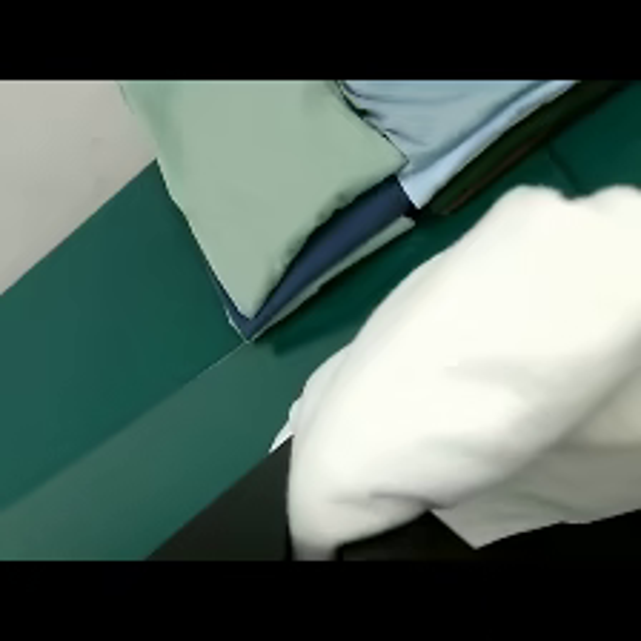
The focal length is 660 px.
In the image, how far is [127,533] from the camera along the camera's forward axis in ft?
1.924

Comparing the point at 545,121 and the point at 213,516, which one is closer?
the point at 213,516

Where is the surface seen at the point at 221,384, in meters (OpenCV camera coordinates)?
(-0.051, 0.026, 0.587)

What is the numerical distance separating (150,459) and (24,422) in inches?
7.97

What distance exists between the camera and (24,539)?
0.660 meters

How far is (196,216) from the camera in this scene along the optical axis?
58.1cm

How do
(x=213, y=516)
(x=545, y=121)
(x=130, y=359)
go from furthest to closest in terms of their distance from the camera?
1. (x=130, y=359)
2. (x=545, y=121)
3. (x=213, y=516)

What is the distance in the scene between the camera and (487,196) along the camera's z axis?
510 mm

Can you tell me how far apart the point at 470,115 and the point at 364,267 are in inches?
5.44

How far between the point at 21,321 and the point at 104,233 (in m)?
0.152

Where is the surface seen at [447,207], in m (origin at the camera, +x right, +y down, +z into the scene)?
(0.132, -0.116, 0.512)

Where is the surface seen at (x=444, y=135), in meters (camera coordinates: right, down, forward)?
(0.122, -0.162, 0.483)

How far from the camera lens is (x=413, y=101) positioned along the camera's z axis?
1.620 feet

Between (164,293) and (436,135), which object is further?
(164,293)

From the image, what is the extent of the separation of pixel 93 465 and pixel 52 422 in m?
0.088

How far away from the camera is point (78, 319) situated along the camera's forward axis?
735 mm

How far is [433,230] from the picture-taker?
1.709 feet

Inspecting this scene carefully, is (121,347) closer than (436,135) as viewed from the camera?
No

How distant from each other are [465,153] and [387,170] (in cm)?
5.7

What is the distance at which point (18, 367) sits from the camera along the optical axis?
2.508 ft

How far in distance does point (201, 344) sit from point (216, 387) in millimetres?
51

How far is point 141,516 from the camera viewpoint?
0.584 metres

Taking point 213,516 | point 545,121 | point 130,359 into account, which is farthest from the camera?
point 130,359
